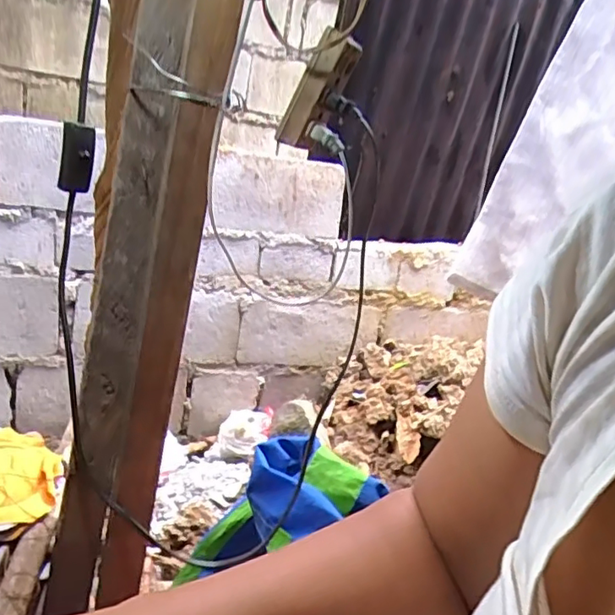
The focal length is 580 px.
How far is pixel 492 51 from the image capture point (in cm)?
163.0

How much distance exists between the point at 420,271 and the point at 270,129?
89.6cm

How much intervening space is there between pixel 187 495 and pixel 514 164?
0.96 metres

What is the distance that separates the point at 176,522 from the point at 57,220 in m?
0.73

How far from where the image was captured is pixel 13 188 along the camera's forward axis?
134.2cm

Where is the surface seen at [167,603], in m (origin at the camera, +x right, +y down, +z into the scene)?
(-0.068, 0.143, 0.282)

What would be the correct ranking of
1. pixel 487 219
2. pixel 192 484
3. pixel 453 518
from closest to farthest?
pixel 453 518
pixel 487 219
pixel 192 484

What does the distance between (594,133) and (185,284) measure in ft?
3.20

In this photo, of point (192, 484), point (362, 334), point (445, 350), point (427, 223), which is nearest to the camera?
point (192, 484)

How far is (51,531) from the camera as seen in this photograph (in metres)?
0.59

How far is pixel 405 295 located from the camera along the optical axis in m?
1.64

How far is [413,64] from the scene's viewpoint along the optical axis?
1583 mm

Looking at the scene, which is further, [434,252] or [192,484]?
[434,252]

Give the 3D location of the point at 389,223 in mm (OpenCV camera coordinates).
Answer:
(249, -256, 1779)

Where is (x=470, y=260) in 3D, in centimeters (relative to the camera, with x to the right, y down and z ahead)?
(32.4, -9.3, 115.5)

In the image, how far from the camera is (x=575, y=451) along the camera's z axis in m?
0.23

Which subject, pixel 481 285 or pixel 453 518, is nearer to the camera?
pixel 453 518

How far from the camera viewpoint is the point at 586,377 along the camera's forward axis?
9.34 inches

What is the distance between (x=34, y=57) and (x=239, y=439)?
1765mm

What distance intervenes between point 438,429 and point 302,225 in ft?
1.99

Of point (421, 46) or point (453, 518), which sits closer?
point (453, 518)

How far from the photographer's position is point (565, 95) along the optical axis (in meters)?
1.11

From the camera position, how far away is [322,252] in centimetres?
153.4
